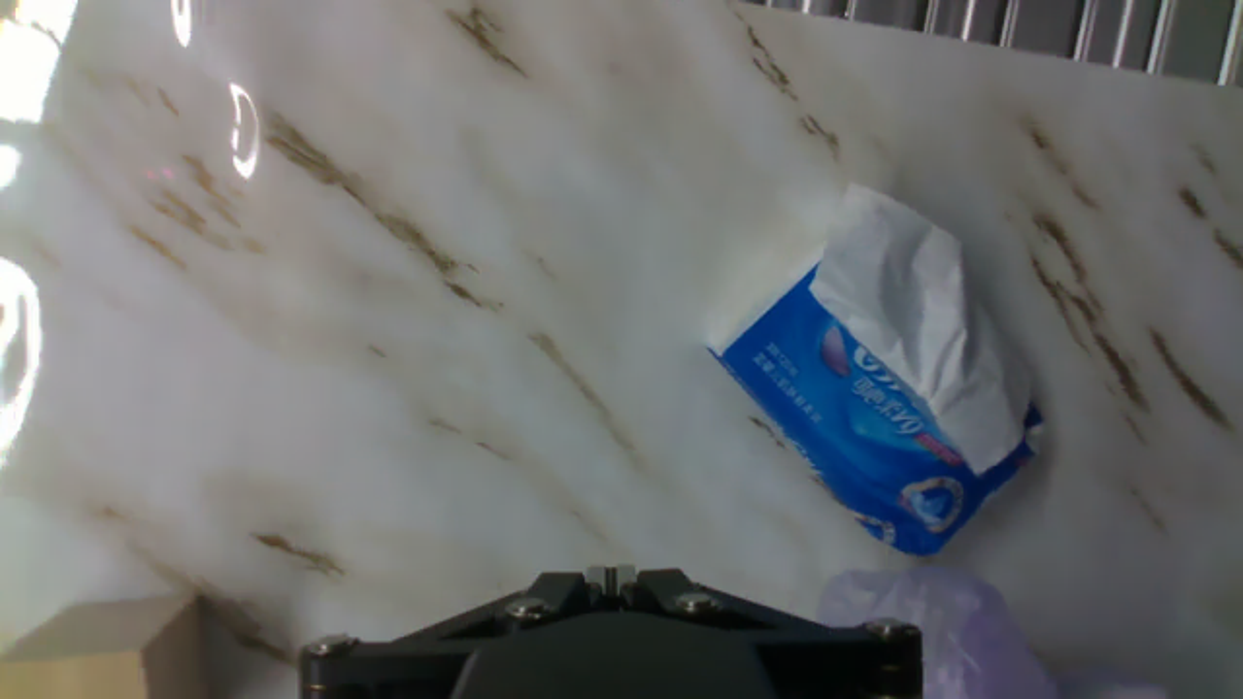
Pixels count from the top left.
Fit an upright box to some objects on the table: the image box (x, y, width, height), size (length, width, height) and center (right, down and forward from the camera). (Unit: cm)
blue tissue pack: [715, 270, 318, 285], [13.7, 7.2, 5.4], [10.7, 2.9, 40.6] cm

